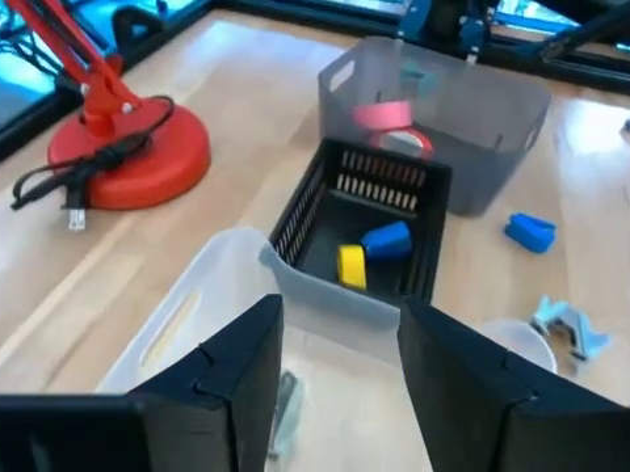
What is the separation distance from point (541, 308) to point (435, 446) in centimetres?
26.8

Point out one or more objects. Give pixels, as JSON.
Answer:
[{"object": "clear bin", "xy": [190, 308]}]

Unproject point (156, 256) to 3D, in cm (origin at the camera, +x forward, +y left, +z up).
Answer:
(33.9, 12.8, -1.7)

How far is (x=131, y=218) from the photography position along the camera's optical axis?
0.364 metres

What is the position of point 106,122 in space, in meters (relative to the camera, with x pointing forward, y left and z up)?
(0.384, 0.192, 0.105)

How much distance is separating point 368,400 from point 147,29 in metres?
0.571

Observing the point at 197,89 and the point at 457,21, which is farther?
the point at 457,21

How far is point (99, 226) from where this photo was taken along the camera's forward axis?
1.164 feet

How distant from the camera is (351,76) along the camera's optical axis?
1.524 ft

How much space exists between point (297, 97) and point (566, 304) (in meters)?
0.367

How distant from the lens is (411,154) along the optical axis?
401 mm

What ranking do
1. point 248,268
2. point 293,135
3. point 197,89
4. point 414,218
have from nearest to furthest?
1. point 248,268
2. point 414,218
3. point 293,135
4. point 197,89

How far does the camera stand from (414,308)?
3.83 inches

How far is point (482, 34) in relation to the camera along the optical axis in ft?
2.052

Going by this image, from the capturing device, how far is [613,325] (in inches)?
13.20

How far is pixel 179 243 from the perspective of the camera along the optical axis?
35.0cm

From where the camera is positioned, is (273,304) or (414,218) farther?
(414,218)

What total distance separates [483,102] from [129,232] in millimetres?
399
